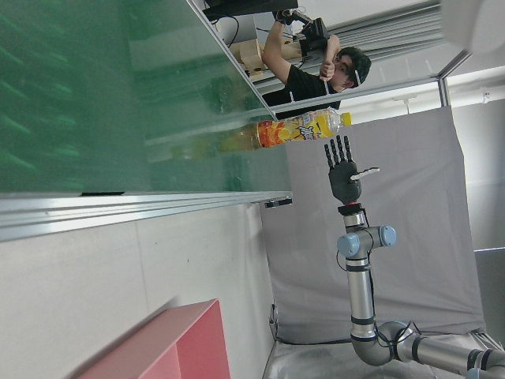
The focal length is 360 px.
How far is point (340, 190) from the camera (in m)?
1.407
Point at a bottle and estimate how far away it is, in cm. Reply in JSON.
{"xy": [311, 130], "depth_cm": 88.4}
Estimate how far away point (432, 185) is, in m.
1.633
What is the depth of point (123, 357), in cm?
49.3
